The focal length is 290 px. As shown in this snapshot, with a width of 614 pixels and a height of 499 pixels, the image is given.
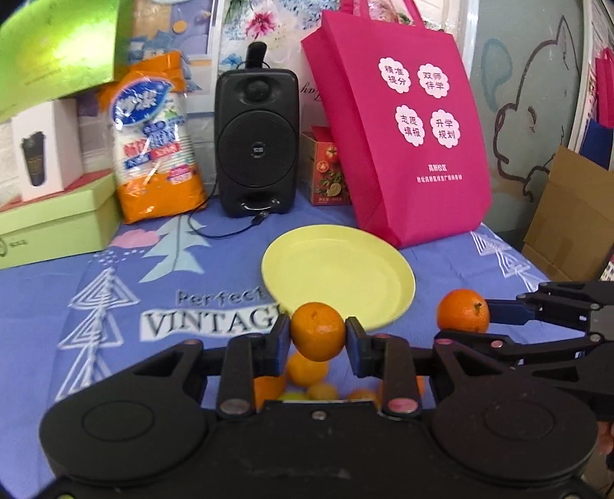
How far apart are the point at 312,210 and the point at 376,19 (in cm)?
38.6

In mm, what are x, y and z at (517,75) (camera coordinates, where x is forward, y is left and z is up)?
(594, -620, 554)

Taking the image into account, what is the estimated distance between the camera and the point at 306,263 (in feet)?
1.201

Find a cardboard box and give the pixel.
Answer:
(572,219)

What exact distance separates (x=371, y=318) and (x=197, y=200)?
0.327 meters

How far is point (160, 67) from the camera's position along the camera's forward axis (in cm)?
34.8

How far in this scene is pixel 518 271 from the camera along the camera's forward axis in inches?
15.56

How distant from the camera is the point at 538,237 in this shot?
894 millimetres

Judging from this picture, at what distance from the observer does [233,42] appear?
1.259 feet

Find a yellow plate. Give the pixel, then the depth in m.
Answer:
(338, 275), 0.358 m

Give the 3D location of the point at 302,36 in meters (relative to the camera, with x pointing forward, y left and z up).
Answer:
(0.419, 0.027, 0.402)

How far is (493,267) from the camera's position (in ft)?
1.316

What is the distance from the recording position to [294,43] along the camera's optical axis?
42.2 cm

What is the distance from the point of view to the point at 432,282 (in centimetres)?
36.5

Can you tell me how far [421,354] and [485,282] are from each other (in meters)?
0.350

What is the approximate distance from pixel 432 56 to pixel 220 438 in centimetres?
61.4

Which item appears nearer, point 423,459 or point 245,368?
point 423,459

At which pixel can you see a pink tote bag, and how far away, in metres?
(399,134), 0.398 metres

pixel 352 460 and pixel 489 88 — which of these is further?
pixel 489 88

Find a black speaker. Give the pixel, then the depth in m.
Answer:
[256, 142], 0.387 m
